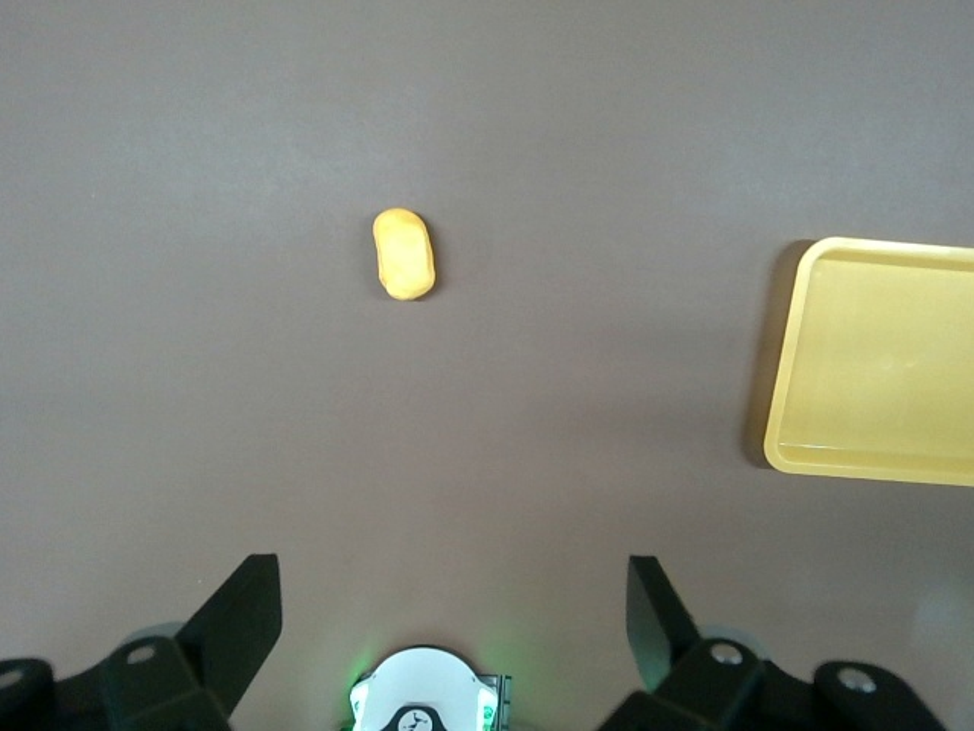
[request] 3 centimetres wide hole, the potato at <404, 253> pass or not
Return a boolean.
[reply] false
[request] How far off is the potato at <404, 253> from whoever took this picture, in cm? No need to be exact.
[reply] The potato at <404, 253> sits about 59 centimetres away.
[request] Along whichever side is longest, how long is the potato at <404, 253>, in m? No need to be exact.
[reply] 0.10 metres, roughly.
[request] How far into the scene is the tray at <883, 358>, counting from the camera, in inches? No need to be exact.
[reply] The camera is 26 inches from the tray at <883, 358>.
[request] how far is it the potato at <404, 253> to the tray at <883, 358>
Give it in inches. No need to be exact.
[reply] About 21 inches, straight-line.
